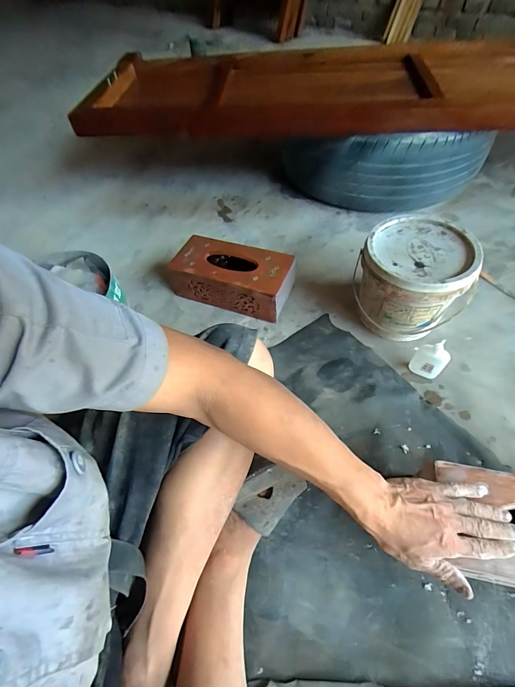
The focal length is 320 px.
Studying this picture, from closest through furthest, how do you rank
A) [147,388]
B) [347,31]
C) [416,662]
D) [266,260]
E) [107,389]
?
[107,389] < [147,388] < [416,662] < [266,260] < [347,31]

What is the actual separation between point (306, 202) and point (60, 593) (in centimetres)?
98.8

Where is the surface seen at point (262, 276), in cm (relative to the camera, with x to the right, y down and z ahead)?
(0.9, -13.8, 65.7)

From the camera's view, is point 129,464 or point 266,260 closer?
point 129,464

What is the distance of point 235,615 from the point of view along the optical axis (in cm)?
38.2

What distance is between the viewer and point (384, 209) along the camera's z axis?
0.86m

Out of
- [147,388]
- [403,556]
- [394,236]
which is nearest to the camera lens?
[147,388]

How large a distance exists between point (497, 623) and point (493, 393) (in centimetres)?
34.1

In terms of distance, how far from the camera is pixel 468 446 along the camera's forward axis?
1.733 ft

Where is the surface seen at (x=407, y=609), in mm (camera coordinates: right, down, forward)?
(196, 348, 417)

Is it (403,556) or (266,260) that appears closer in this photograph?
(403,556)

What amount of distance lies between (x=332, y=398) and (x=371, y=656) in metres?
0.34

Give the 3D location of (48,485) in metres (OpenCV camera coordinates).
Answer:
(-0.142, 0.096, 0.216)

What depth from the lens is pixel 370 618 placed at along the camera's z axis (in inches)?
16.30

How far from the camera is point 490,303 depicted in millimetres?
684

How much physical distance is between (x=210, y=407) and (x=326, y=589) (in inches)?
13.52

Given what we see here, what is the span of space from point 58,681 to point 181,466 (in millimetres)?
182

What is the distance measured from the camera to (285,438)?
298 millimetres

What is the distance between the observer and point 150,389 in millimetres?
242

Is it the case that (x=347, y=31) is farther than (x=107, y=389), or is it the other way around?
(x=347, y=31)

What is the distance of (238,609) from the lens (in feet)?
1.27

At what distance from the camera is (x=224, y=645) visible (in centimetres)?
35.6

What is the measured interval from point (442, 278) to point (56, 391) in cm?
55.5
